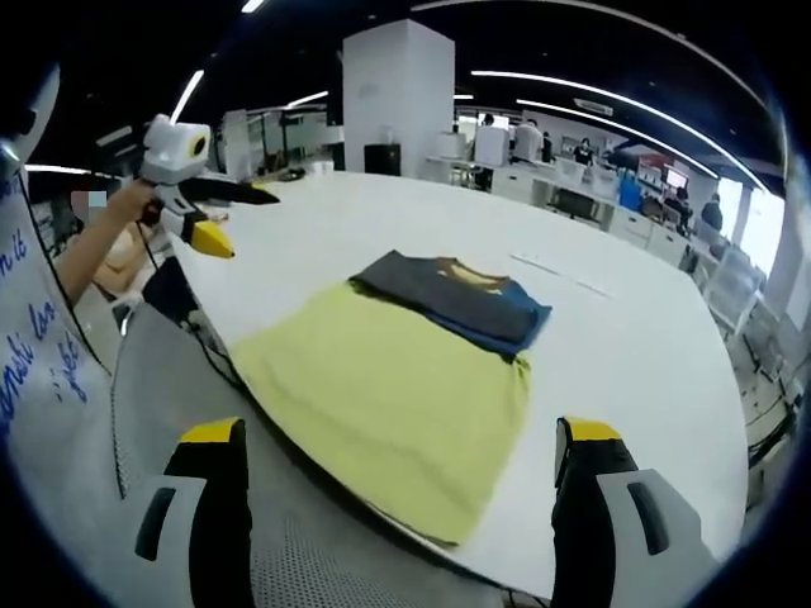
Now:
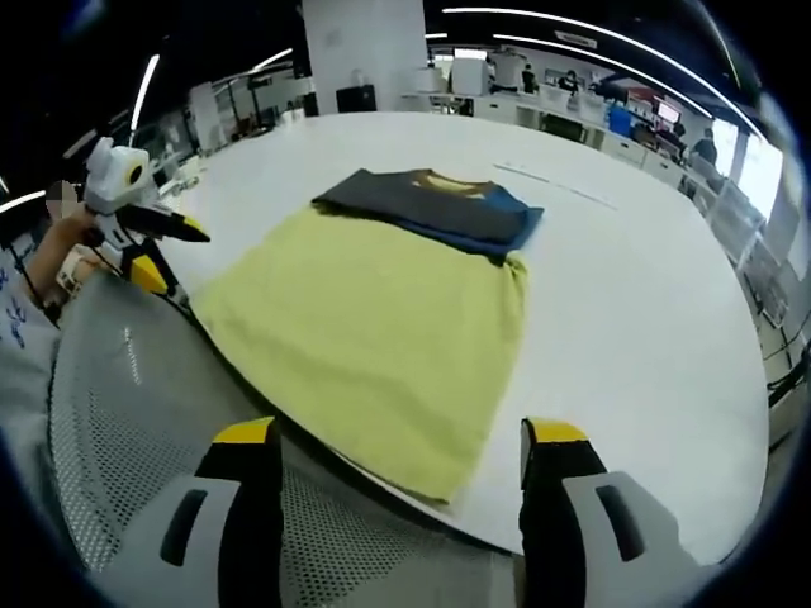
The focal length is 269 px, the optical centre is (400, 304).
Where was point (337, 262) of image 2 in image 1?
[373, 345]
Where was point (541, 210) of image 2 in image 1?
[550, 309]
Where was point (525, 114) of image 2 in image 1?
[540, 187]
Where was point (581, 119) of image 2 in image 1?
[593, 194]
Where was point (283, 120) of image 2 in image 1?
[312, 170]
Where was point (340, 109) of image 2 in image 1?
[366, 166]
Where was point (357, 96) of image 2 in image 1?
[384, 154]
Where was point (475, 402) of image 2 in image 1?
[482, 473]
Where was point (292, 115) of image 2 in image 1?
[322, 167]
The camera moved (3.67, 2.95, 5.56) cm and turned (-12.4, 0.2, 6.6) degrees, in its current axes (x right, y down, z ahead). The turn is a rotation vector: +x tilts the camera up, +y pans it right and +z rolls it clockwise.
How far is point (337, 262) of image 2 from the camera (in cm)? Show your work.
Same point in image 1: (373, 345)
Lens distortion: small
Without the rotation = (373, 345) rotated by (12.4, -0.2, -6.6) degrees = (374, 289)
Disparity in x = 374 - 337 = 37 px
Pixels from centre = 374 - 400 = -26 px
Depth = (focal length * move right - pixels from centre * move ahead) / disparity = (269 * 3.67 - (-26) * 5.56) / 37 = (987.23 - (-144.56)) / 37 = 1131.79 / 37 = 30.6 cm
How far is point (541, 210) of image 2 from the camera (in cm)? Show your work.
Same point in image 1: (550, 309)
Lens distortion: too large to triangulate
Estimated depth ~ 34.3 cm
